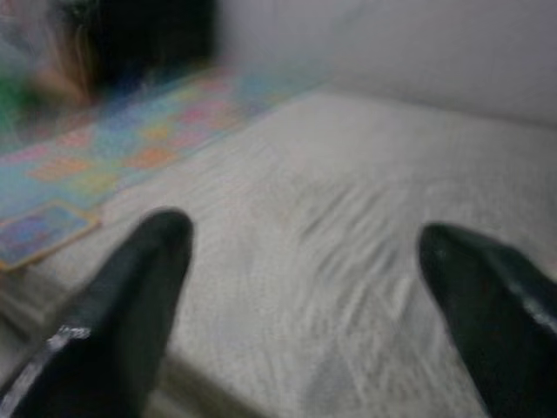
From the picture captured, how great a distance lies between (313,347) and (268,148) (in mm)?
698

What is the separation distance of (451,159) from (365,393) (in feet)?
2.625

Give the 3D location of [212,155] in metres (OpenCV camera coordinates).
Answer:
(-0.194, -0.155, 1.045)

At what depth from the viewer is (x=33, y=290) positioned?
0.635 metres

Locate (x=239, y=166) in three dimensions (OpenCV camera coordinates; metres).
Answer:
(-0.107, -0.114, 0.976)

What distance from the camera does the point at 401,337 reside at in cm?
51.6

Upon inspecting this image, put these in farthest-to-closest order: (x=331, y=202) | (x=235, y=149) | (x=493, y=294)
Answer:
(x=235, y=149), (x=331, y=202), (x=493, y=294)

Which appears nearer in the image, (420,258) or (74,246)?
(420,258)

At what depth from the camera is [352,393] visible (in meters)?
0.444

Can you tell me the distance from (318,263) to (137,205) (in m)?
0.448

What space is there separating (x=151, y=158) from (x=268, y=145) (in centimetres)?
34.6

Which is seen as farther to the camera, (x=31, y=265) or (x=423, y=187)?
(x=423, y=187)

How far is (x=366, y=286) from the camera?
600mm

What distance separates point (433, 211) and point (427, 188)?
105mm

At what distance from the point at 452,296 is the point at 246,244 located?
61.9 cm

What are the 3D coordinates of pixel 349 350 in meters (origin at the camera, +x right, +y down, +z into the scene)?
(0.099, 0.200, 0.496)

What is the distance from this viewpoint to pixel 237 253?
0.669 meters

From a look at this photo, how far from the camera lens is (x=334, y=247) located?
686 mm

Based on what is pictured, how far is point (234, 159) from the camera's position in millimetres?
1014

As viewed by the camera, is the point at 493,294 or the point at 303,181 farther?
the point at 303,181

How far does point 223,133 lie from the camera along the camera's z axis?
1188 mm

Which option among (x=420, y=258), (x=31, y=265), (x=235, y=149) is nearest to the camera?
(x=420, y=258)

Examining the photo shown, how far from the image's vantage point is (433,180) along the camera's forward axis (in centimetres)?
92.1
